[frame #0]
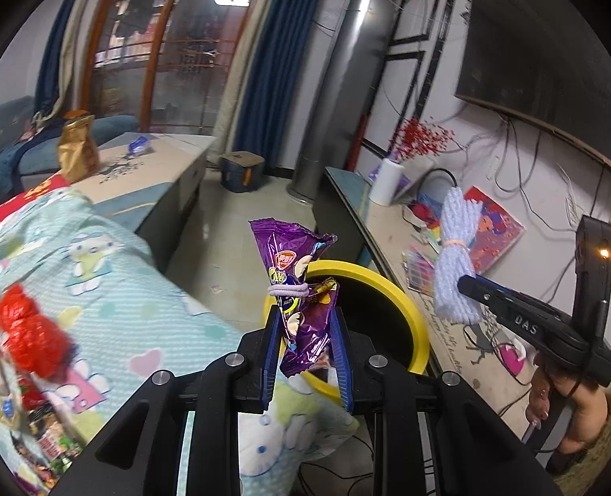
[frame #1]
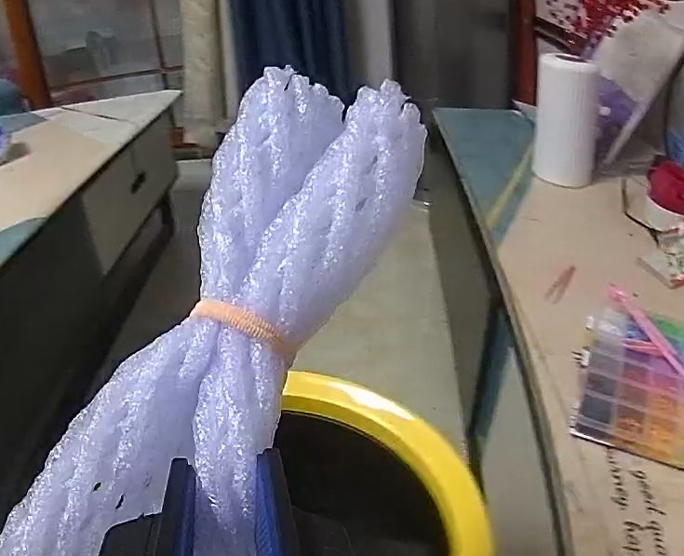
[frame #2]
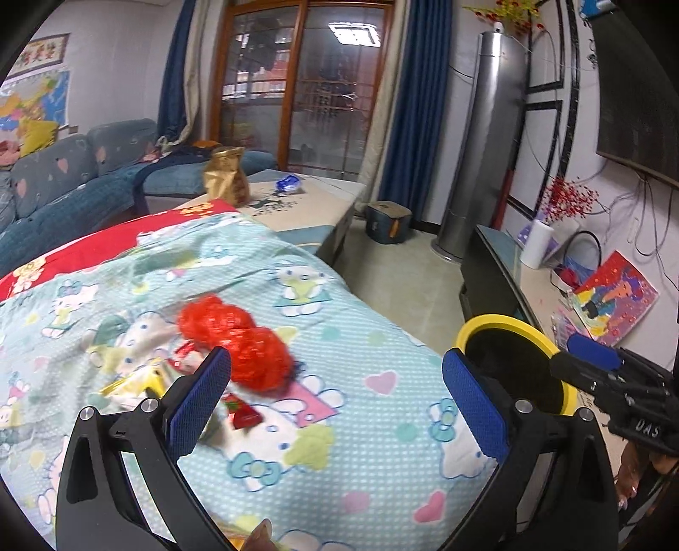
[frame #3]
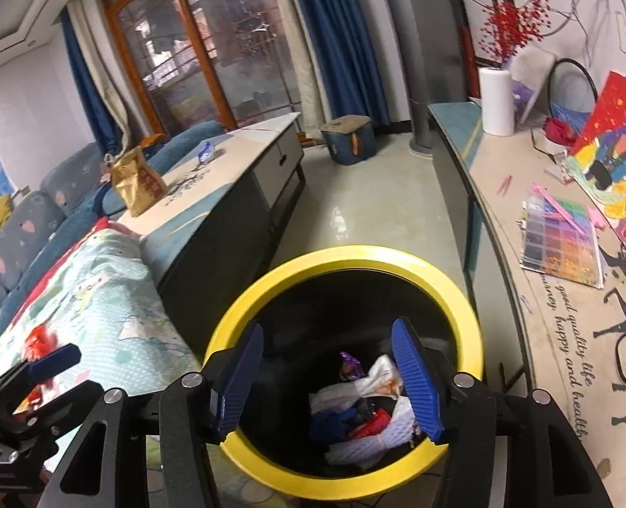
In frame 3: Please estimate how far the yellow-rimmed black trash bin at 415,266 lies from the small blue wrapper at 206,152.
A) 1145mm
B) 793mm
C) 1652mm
A) 1145mm

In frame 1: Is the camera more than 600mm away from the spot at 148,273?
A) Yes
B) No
A) Yes

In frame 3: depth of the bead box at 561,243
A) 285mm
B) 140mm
A) 285mm

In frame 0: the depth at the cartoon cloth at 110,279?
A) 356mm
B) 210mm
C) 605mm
B) 210mm

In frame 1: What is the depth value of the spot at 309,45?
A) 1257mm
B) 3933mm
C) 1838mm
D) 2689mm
C) 1838mm

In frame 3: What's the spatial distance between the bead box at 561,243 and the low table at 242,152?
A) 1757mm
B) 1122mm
B) 1122mm

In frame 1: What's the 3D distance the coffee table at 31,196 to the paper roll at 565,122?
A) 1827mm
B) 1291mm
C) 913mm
C) 913mm

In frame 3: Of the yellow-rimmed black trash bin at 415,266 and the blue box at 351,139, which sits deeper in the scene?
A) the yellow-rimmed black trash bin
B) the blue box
B) the blue box

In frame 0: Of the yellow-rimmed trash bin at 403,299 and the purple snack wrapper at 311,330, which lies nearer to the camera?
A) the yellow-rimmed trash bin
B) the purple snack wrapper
B) the purple snack wrapper

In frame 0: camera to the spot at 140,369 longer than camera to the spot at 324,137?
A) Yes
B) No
B) No

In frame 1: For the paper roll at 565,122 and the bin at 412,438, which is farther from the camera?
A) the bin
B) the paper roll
B) the paper roll

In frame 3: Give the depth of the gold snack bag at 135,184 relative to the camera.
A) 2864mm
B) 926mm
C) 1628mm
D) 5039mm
B) 926mm

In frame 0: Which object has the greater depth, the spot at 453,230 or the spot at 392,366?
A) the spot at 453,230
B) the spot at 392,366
A) the spot at 453,230

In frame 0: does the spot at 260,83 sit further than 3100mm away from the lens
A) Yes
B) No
B) No

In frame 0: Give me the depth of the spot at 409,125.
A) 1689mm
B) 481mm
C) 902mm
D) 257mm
C) 902mm

